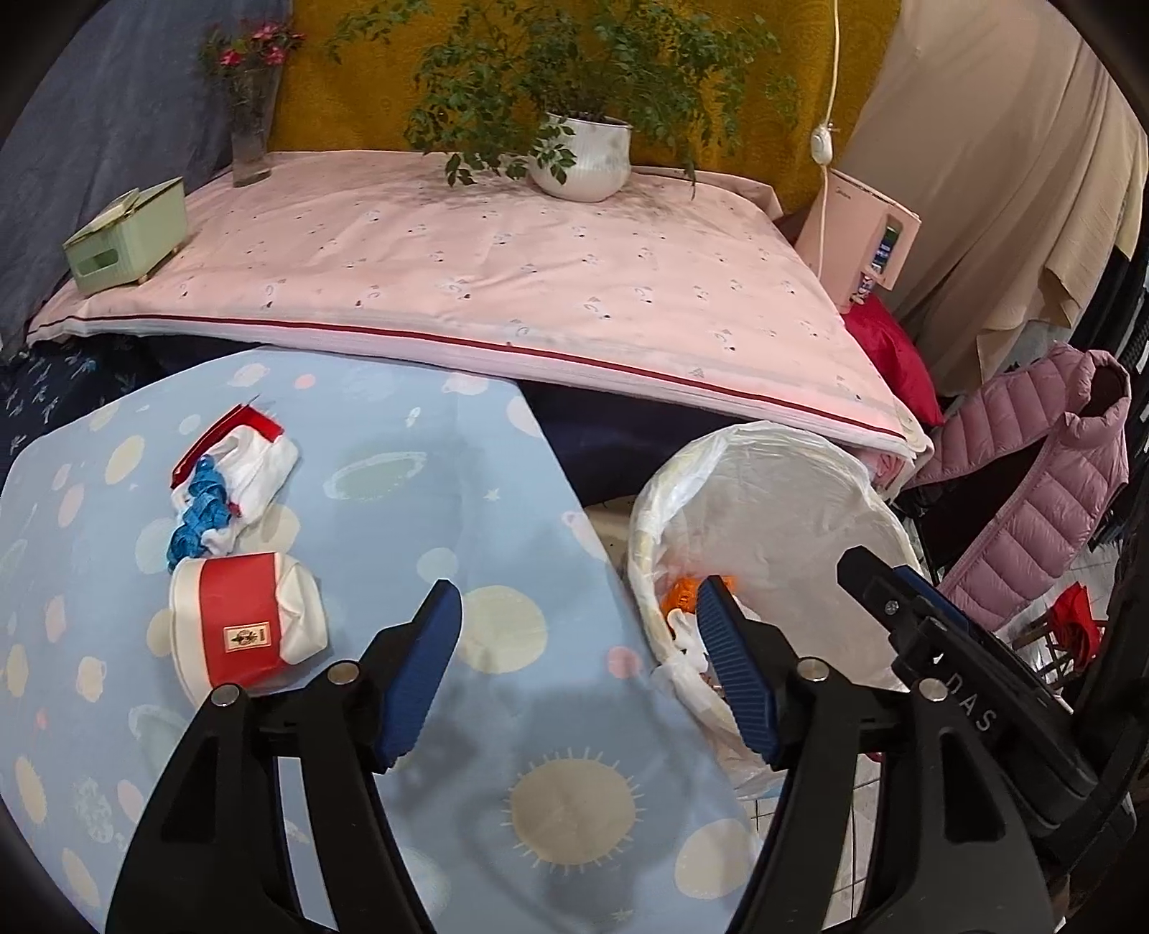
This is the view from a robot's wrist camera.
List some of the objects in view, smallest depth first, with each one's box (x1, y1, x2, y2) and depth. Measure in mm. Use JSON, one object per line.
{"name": "red and white cup", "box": [169, 552, 327, 707], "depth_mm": 169}
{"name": "white trash bin", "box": [627, 422, 920, 800], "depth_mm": 383}
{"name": "white flower pot", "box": [529, 119, 631, 203], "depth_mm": 521}

